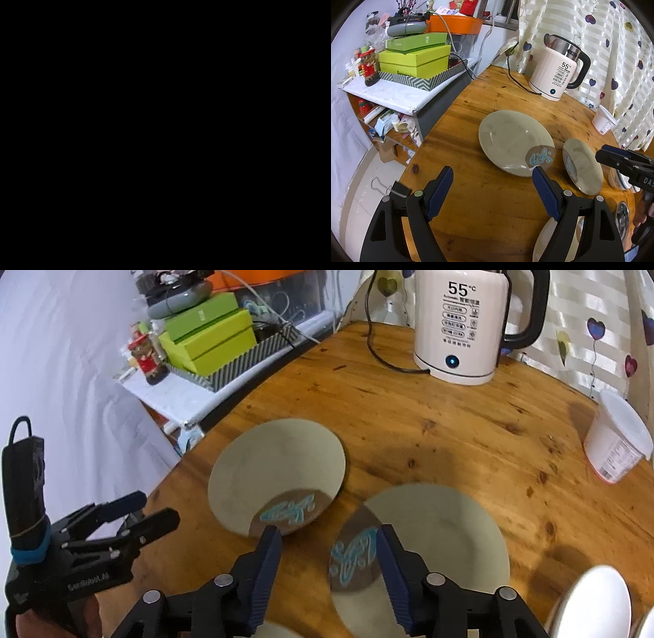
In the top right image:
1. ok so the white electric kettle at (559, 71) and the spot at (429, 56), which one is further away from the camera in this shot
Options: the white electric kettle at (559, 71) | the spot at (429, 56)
the white electric kettle at (559, 71)
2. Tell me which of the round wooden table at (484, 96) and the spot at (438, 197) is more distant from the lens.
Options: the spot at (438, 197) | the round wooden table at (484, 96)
the round wooden table at (484, 96)
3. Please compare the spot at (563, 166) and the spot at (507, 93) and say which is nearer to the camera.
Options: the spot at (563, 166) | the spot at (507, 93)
the spot at (563, 166)
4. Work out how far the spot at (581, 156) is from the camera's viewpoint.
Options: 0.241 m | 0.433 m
0.241 m
